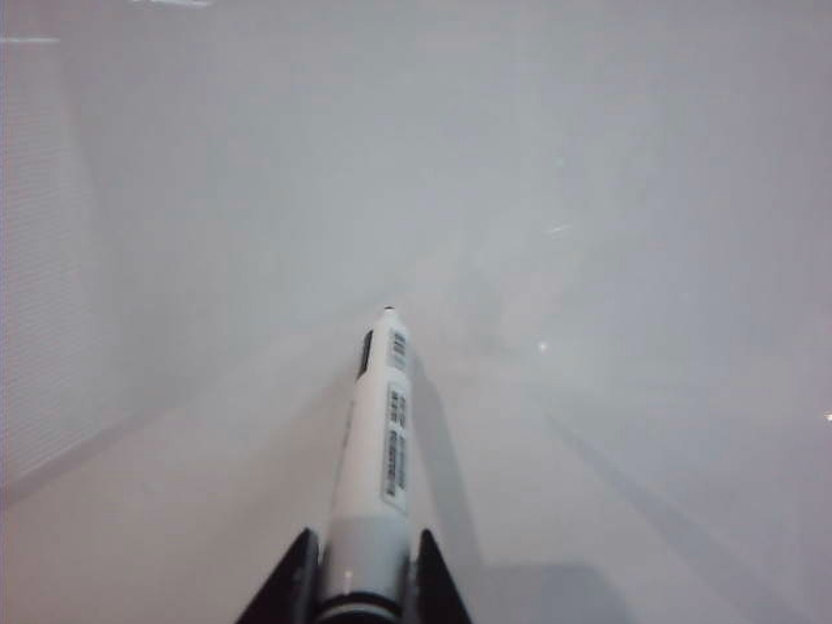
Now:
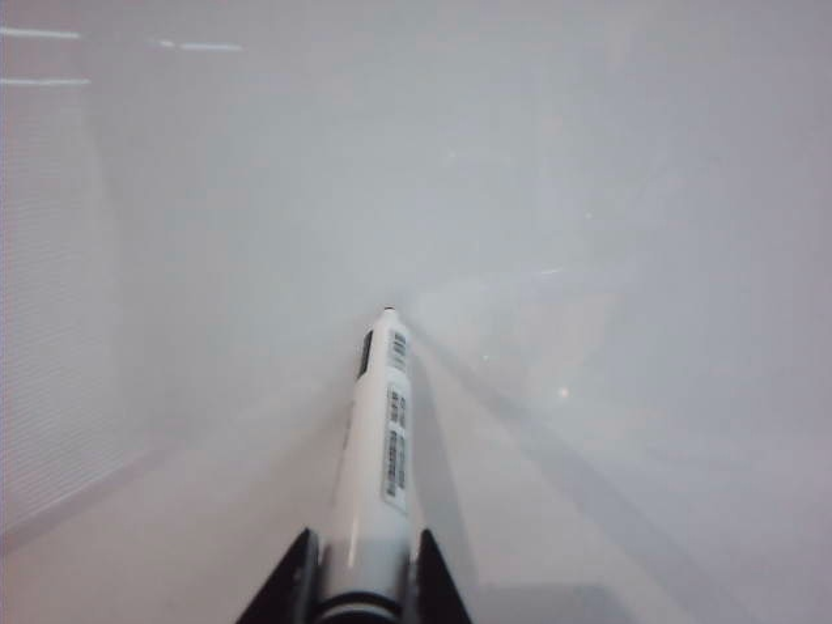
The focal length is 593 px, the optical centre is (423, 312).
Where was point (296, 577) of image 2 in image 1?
on the gripper
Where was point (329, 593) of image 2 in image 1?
on the gripper
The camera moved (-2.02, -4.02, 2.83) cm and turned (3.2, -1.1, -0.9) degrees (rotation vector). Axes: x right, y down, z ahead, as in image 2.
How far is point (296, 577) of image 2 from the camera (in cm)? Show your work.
In image 1: it moves with the camera, so can't triangulate
Depth by eye ≈ 8.4 cm
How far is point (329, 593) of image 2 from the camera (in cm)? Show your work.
In image 1: it moves with the camera, so can't triangulate
Depth by eye ≈ 8.4 cm
